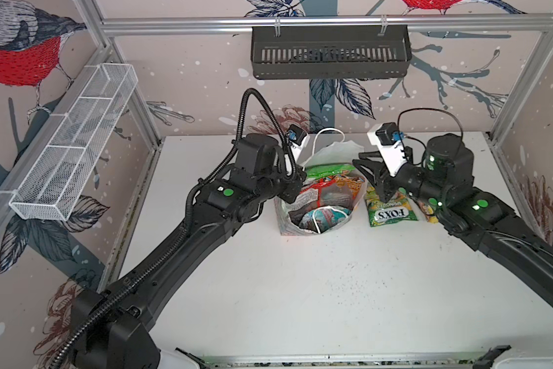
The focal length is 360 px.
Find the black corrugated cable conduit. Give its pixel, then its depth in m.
(233, 147), 0.600 m
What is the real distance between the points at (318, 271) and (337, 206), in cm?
17.5
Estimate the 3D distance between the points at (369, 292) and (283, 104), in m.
0.641
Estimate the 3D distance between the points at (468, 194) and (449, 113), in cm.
16.7
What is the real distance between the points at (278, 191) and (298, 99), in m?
0.560
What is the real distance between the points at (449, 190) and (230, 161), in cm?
35.7
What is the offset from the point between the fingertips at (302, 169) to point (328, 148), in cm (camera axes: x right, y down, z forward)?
6.1, -4.8, 1.9
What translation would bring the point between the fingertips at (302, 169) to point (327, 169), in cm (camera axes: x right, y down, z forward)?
5.9, 0.1, 5.7
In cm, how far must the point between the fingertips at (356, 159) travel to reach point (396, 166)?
10.6
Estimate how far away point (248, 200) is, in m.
0.573
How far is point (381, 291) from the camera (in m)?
0.898
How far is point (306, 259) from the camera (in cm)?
94.9
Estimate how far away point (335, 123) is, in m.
1.240
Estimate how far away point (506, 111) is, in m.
1.170
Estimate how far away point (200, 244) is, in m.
0.504
